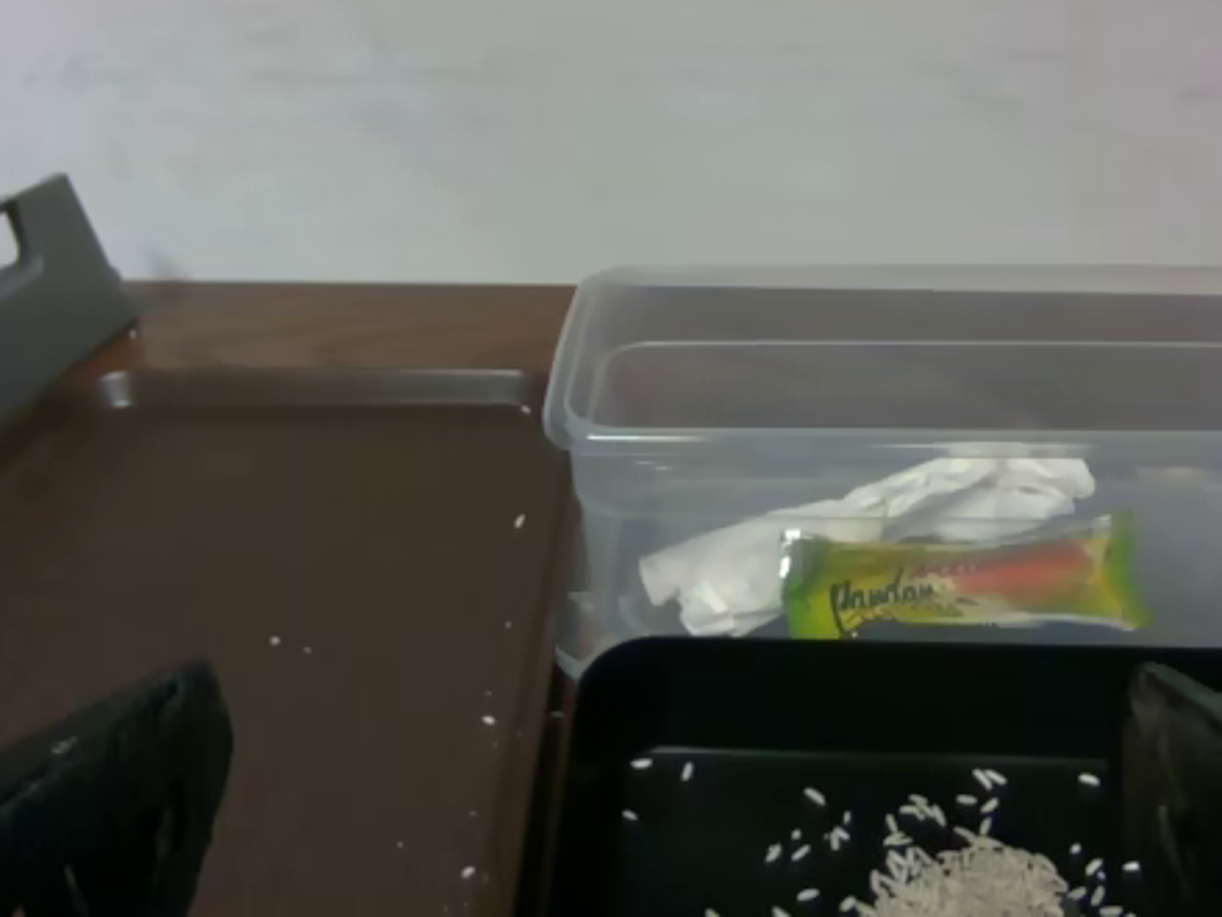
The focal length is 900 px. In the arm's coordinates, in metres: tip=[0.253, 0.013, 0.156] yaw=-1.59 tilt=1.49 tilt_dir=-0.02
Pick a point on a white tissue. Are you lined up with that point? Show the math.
White tissue: at (959, 498)
Spot straight below the gripper: below the image
Error right in the image ≈ 0.090 m
Error up in the image ≈ 0.171 m
Image right, in the arm's axes = (cos(yaw), sin(yaw)) = (cos(-1.59), sin(-1.59)) = (-0.019, -1.000)
Image up, in the arm's axes = (-sin(yaw), cos(yaw)) = (1.000, -0.019)
Move = error right · image right + error up · image up = 0.090 · (-0.019, -1.000) + 0.171 · (1.000, -0.019) = (0.169, -0.093) m
Target = tip + move = (0.253, 0.013) + (0.169, -0.093) = (0.422, -0.080) m
Distance to move = √(0.169² + (-0.093)²) = 0.193 m
Lined up (within 0.02 m)? 0.193 ≥ 0.02, so no
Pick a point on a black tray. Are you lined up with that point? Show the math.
Black tray: at (862, 721)
Spot straight below the gripper: below the image
Error right in the image ≈ 0.056 m
Error up in the image ≈ 0.136 m
Image right, in the arm's axes = (cos(yaw), sin(yaw)) = (cos(-1.59), sin(-1.59)) = (-0.019, -1.000)
Image up, in the arm's axes = (-sin(yaw), cos(yaw)) = (1.000, -0.019)
Move = error right · image right + error up · image up = 0.056 · (-0.019, -1.000) + 0.136 · (1.000, -0.019) = (0.135, -0.059) m
Target = tip + move = (0.253, 0.013) + (0.135, -0.059) = (0.388, -0.046) m
Distance to move = √(0.135² + (-0.059)²) = 0.147 m
Lined up (within 0.02 m)? 0.147 ≥ 0.02, so no
